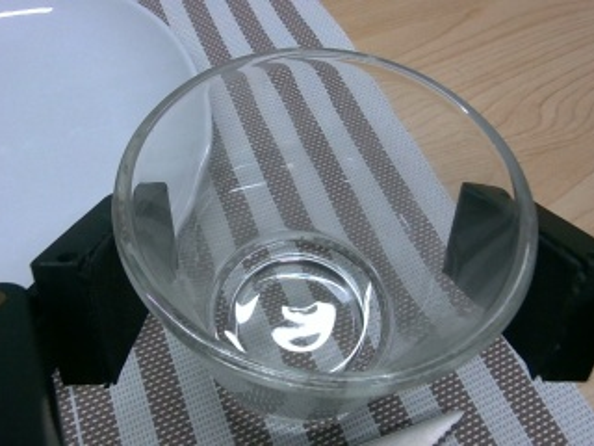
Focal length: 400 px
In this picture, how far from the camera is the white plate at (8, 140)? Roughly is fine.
Roughly 18 centimeters from the viewpoint.
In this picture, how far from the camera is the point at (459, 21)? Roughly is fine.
Roughly 23 centimeters from the viewpoint.
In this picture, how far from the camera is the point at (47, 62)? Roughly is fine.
Roughly 20 centimeters from the viewpoint.
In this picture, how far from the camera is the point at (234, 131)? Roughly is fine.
Roughly 11 centimeters from the viewpoint.
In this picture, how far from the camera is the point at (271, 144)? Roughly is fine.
Roughly 11 centimeters from the viewpoint.
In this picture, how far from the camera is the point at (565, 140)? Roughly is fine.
Roughly 19 centimeters from the viewpoint.
